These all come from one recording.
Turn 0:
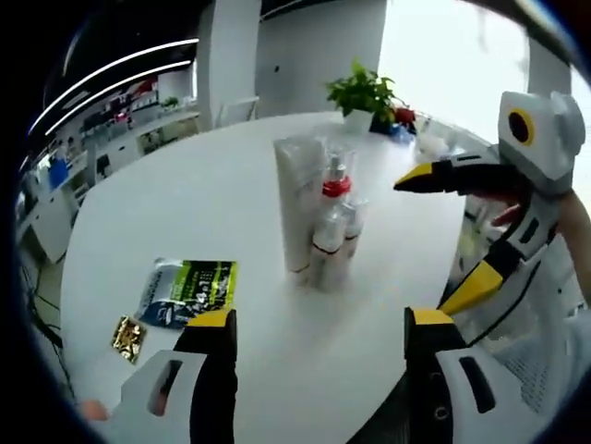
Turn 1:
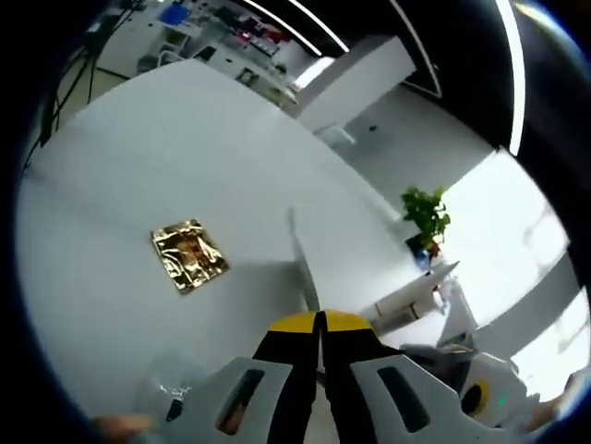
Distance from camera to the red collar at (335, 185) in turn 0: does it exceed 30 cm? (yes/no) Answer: no
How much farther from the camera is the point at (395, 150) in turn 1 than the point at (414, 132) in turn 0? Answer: 161.2 cm
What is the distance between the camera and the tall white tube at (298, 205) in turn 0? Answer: 17.1 cm
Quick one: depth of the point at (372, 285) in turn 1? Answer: 40.5 cm
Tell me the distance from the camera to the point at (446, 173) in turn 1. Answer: 220.8 cm
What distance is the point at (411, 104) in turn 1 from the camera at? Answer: 262.9 cm
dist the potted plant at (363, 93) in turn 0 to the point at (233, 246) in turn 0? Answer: 90.2 cm
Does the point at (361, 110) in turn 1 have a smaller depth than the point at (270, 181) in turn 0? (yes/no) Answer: no
